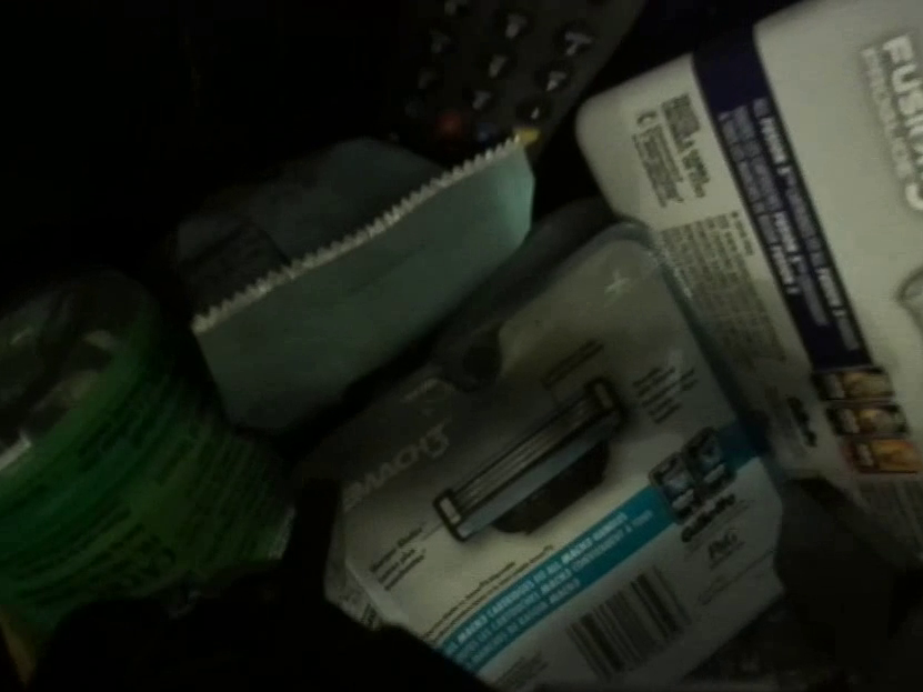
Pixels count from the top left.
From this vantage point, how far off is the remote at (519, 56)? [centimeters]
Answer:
17.0 cm
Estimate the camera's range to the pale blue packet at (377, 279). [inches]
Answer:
6.7 in
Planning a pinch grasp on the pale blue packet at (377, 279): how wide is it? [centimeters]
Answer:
5.1 cm
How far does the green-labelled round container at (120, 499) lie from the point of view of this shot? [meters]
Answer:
0.152 m
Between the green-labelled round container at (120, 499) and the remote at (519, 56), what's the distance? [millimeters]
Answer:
120 mm
